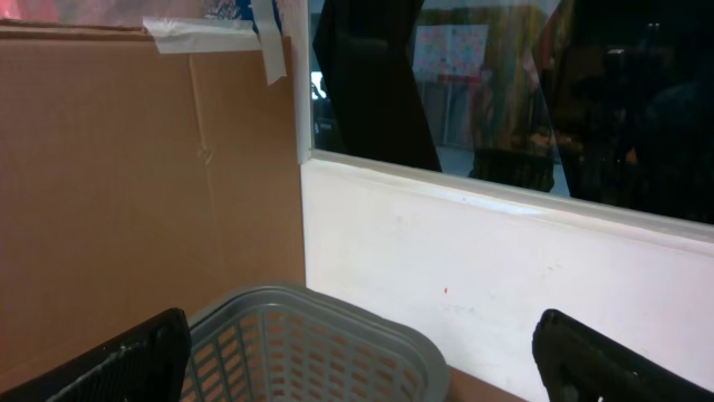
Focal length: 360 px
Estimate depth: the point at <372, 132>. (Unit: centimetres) 72.8 centimetres
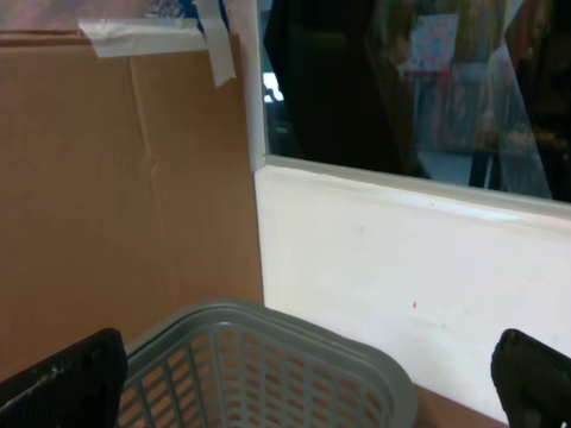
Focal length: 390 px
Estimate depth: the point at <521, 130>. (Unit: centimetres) 51.5 centimetres
